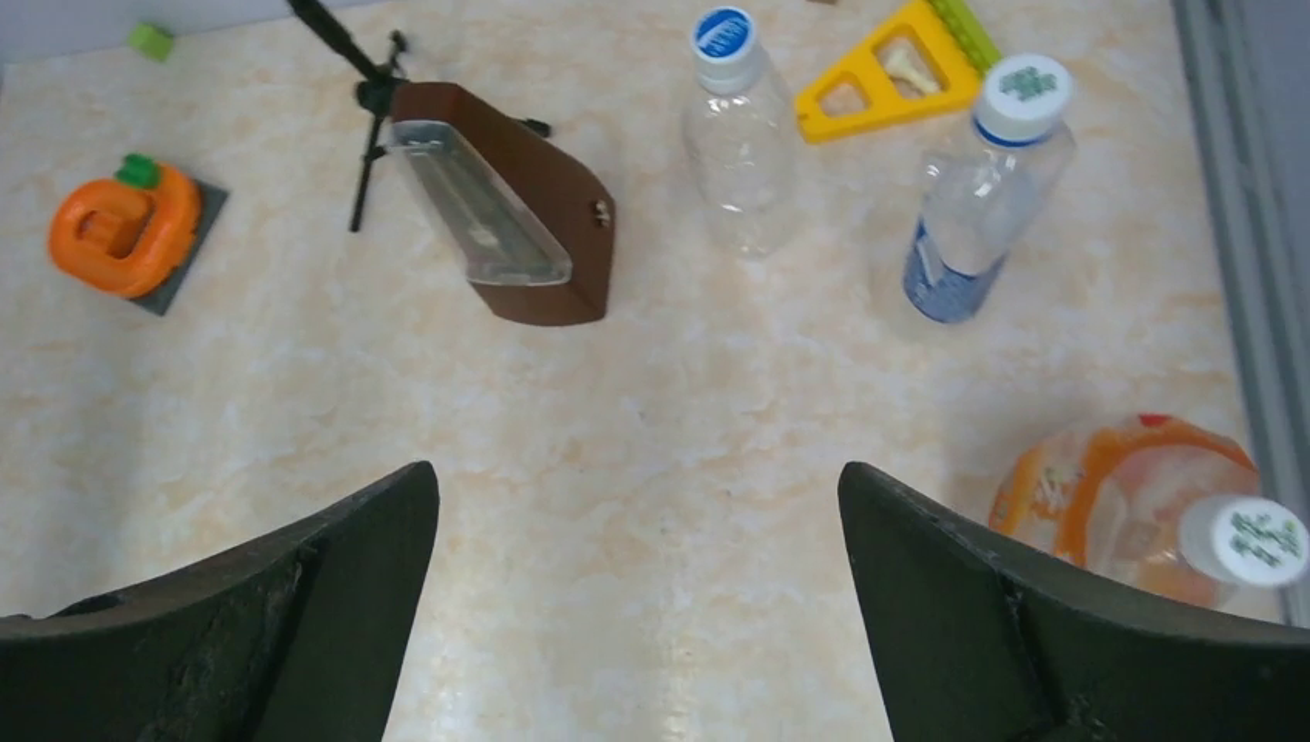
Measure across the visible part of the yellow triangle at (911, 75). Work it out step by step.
Real size ≈ 10.9 cm
Endpoints: (837, 138), (954, 40)
Apparent size = √((954 − 837)² + (138 − 40)²) = 153 px
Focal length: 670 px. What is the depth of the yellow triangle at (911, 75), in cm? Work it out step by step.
Depth = focal length × real size / apparent size = 670 × 10.9 / 153 = 47.7 cm
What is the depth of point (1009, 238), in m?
0.305
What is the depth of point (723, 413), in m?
0.473
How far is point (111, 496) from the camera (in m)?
0.571
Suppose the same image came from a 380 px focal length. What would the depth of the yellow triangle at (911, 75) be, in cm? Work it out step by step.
Depth = focal length × real size / apparent size = 380 × 10.9 / 153 = 27.1 cm
